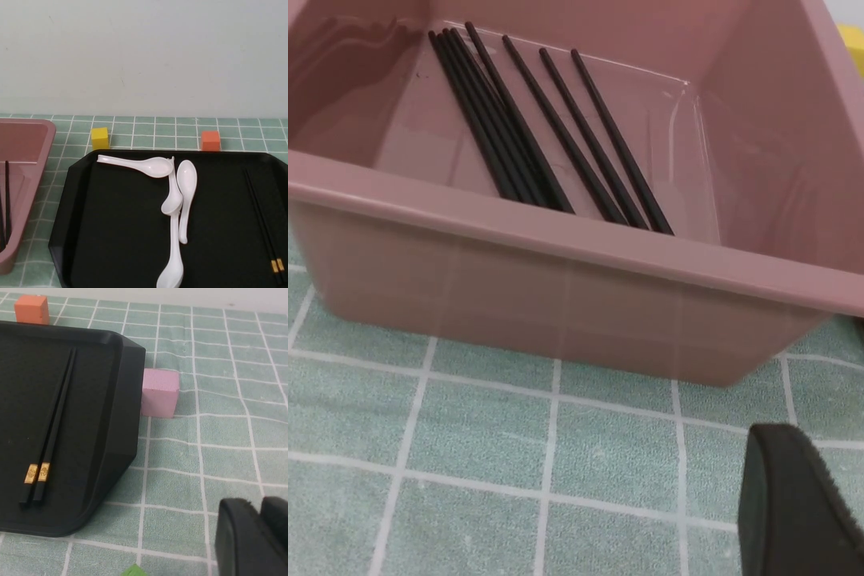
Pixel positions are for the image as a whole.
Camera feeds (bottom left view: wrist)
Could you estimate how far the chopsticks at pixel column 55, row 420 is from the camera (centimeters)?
The camera is 35.9 centimeters from the chopsticks at pixel column 55, row 420.
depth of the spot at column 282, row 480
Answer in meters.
Estimated at 0.345 meters.
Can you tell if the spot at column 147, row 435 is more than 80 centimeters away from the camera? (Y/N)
N
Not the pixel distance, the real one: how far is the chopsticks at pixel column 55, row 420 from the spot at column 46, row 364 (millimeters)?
They're about 110 millimeters apart.
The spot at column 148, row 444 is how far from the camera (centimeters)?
Its depth is about 36.0 centimeters.
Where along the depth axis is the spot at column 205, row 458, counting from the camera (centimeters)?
I'd estimate 35.6 centimeters.
